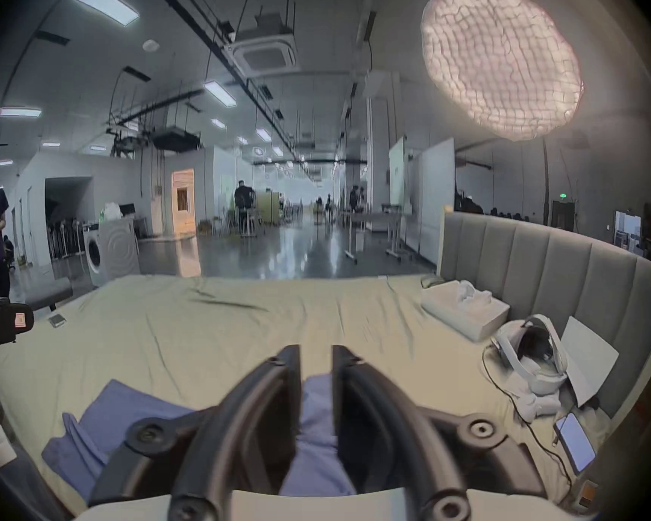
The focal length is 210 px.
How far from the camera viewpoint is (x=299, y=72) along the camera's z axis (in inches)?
182.64

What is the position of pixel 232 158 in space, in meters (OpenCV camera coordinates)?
(-3.382, -3.733, 6.794)

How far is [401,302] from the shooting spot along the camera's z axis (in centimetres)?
81.1

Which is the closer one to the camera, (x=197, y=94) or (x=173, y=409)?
(x=173, y=409)

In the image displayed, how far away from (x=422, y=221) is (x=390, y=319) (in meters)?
3.188

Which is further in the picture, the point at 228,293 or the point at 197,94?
the point at 197,94

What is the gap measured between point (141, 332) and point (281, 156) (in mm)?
7698

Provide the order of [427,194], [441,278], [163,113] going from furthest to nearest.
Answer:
[163,113] → [427,194] → [441,278]

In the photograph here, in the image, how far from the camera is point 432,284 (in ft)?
3.230

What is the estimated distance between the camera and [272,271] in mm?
2865

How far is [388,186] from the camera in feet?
18.333

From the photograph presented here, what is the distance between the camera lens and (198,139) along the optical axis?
574.0 cm

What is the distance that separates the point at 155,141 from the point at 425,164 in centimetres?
729.4

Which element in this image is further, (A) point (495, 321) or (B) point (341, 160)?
(B) point (341, 160)

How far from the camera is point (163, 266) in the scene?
2.971m

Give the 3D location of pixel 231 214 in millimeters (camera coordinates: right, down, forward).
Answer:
(-2975, -1448, 6276)

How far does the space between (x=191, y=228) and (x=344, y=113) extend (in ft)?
21.772

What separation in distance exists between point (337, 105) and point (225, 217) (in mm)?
5433

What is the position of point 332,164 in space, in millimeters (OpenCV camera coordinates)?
(256, -3263, 6812)

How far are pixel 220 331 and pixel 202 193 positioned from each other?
7.254 metres

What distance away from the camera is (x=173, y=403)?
0.298m

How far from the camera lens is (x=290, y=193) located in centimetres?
699.6

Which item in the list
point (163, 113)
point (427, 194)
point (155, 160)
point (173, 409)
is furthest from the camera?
point (155, 160)
